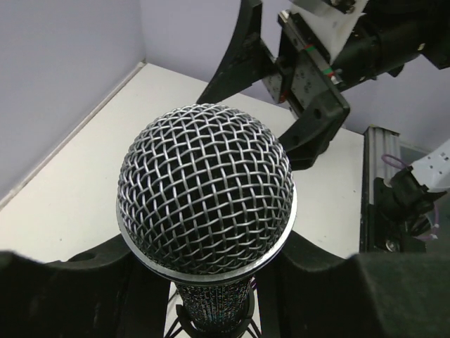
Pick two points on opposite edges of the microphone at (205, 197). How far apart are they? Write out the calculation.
Actual size: about 5.1 cm
Opposite edges: (163, 276), (250, 116)
Apparent size = sqrt((250 - 163)^2 + (276 - 116)^2) = 182 px
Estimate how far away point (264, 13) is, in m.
0.69
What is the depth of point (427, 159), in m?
0.52
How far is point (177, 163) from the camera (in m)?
0.07
